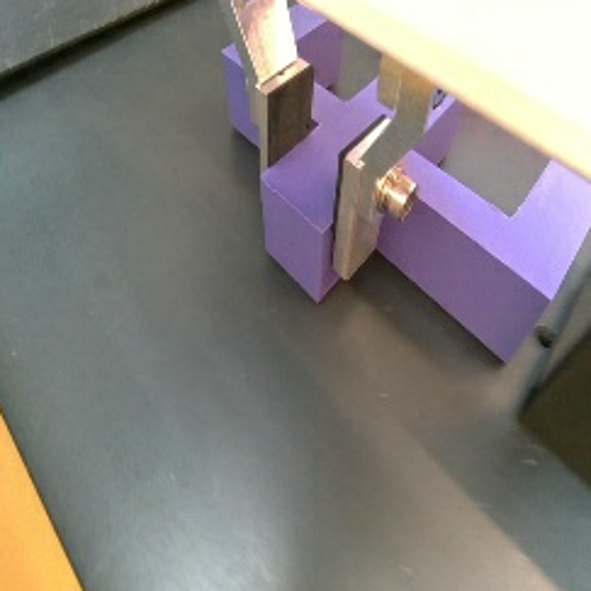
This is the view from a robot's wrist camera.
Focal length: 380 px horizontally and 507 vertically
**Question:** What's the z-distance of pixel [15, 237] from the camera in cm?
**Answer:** 16

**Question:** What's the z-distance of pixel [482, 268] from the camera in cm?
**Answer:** 14

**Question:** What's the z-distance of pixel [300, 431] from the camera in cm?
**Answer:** 13

